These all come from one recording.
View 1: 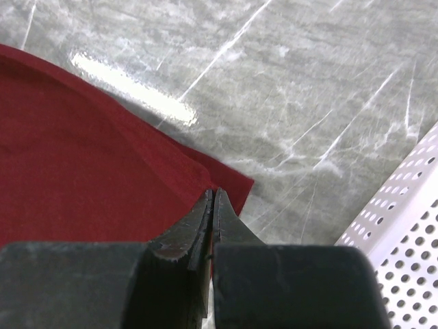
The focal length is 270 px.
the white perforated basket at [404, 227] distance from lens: 0.129 m
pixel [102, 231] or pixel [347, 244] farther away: pixel [102, 231]
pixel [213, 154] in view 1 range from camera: 0.221 m
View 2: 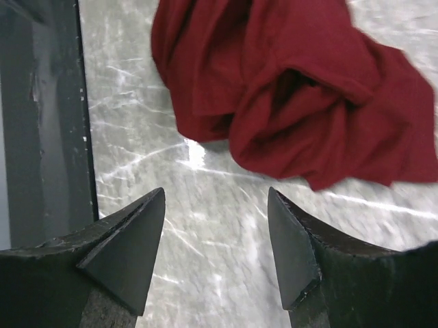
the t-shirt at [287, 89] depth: 0.232 m
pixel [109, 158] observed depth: 0.321 m
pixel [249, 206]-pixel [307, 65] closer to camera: pixel [307, 65]
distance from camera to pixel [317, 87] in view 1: 0.212 m
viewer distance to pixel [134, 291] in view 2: 0.102 m
